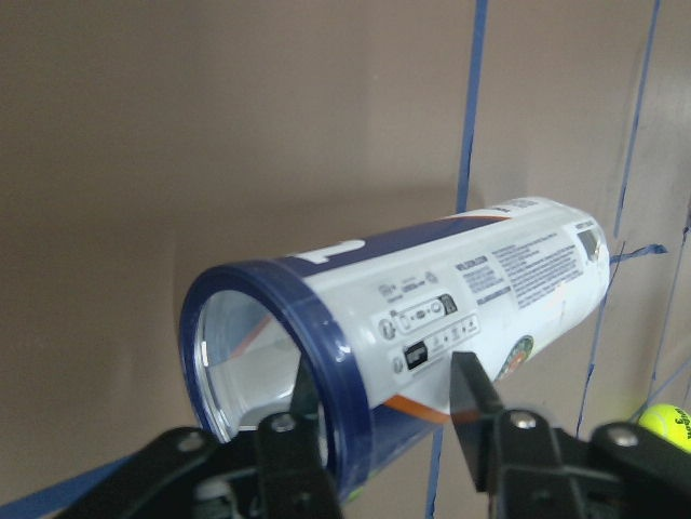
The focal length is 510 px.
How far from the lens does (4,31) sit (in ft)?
0.424

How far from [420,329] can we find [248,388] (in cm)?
6.9

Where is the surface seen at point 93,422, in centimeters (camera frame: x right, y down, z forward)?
(-8.8, 5.5, 17.0)

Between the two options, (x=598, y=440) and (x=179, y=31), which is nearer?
(x=598, y=440)

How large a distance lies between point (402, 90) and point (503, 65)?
83mm

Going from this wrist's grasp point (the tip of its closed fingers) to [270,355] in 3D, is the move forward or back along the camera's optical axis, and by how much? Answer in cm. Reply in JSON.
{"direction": "forward", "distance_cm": 2.3}

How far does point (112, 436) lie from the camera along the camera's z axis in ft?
0.576

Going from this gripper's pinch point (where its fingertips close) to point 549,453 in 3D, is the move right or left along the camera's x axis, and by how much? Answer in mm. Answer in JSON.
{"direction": "right", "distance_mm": 27}

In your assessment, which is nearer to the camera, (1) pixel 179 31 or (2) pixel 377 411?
(2) pixel 377 411

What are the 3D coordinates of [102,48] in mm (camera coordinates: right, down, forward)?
(-73, -60, 145)

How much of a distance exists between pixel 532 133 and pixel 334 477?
259mm

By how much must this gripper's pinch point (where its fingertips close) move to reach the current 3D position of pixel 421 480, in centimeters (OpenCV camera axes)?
(3.2, 10.4, 16.5)

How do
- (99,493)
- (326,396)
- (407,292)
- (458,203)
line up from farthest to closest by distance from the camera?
(458,203), (407,292), (326,396), (99,493)

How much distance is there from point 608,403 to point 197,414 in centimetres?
52.5

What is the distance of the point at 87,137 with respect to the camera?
148 mm

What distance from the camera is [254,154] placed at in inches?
7.37

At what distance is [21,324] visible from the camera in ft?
0.486

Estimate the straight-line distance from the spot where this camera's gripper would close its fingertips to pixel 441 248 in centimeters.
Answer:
5.0

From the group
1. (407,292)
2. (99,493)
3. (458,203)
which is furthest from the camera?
(458,203)

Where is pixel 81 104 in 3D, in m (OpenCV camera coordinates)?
(-0.079, -0.044, 0.145)

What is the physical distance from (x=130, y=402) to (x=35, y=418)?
0.029m

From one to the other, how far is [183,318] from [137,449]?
5.7 centimetres

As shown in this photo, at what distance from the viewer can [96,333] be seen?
0.536ft

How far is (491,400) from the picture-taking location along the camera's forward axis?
12.3 cm

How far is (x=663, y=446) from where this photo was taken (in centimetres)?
10.2

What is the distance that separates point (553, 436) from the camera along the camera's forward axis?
0.107m

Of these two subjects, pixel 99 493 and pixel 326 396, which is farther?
pixel 326 396
